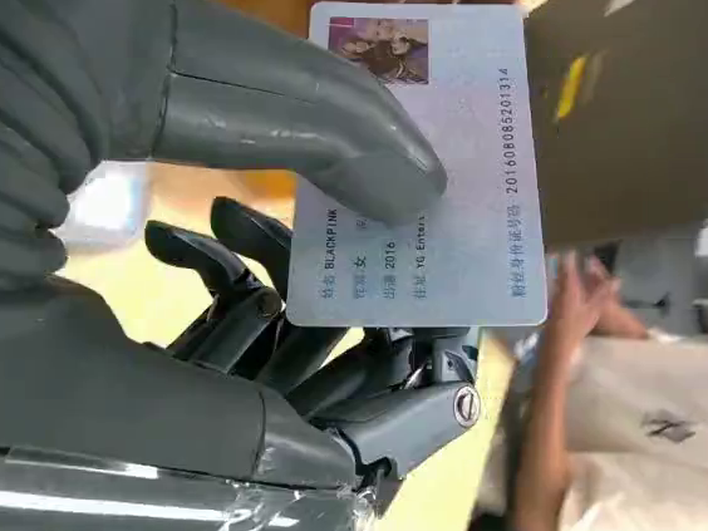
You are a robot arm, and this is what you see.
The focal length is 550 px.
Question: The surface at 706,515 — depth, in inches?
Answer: 24.5 in

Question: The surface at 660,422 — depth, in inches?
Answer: 28.3 in

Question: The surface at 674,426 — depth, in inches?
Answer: 27.8 in

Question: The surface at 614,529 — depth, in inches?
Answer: 25.7 in

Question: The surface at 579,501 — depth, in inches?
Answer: 26.6 in

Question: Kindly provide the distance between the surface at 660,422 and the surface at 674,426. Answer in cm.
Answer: 1.8 cm

